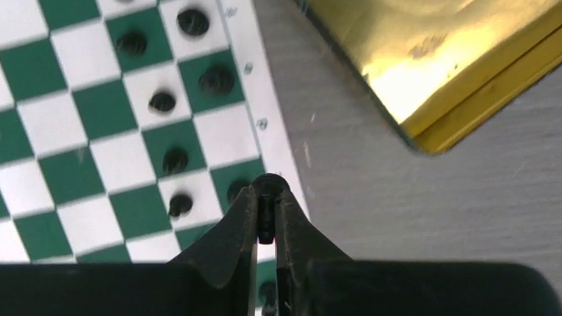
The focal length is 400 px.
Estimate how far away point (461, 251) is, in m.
0.278
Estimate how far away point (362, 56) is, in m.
0.249
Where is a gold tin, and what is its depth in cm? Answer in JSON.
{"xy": [453, 9], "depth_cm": 24.2}
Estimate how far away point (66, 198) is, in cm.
27.4
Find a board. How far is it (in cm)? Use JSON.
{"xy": [86, 116], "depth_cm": 26.2}
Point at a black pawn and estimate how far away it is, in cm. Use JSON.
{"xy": [193, 22], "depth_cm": 24.4}
